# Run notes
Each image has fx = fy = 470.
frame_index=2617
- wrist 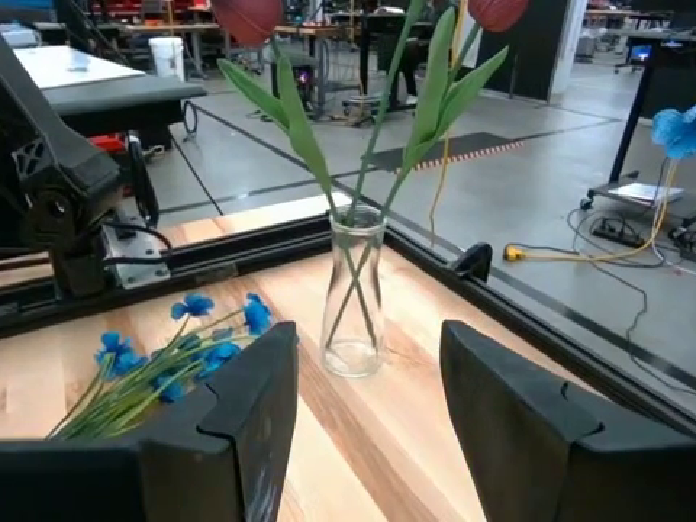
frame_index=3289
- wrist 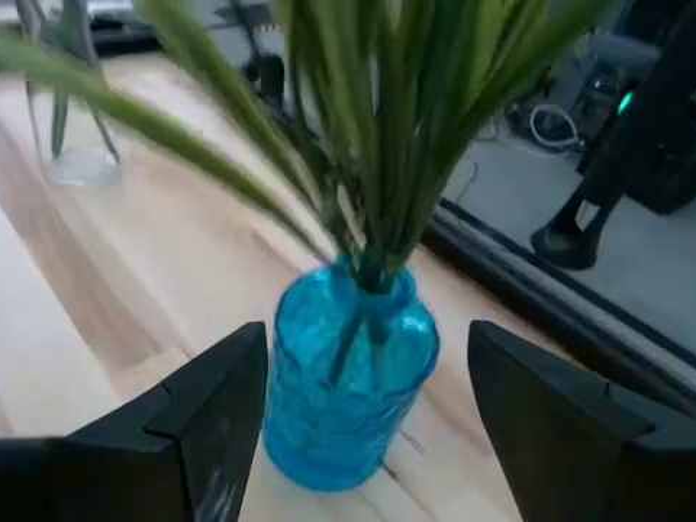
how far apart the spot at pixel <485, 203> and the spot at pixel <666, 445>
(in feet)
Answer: Straight line: 7.2 ft.
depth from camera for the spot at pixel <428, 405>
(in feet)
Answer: About 0.8 ft.
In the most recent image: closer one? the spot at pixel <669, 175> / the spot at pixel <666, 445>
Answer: the spot at pixel <666, 445>
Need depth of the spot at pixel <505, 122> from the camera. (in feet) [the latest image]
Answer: Approximately 9.5 ft.
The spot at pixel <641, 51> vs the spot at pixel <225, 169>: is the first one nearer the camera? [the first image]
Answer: yes
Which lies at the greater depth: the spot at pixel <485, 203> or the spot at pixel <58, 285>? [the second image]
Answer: The spot at pixel <485, 203>.
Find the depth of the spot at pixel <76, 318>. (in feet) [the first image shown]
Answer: I'd estimate 1.6 ft.
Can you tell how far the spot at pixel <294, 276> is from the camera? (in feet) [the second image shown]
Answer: Somewhere near 1.0 ft.
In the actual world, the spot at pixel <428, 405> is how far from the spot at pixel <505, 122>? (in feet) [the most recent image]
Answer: That's roughly 9.6 ft.
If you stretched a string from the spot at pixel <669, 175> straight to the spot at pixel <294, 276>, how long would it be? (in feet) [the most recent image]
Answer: Somewhere around 8.7 ft.
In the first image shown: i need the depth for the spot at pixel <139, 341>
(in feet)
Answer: 1.5 ft, roughly.
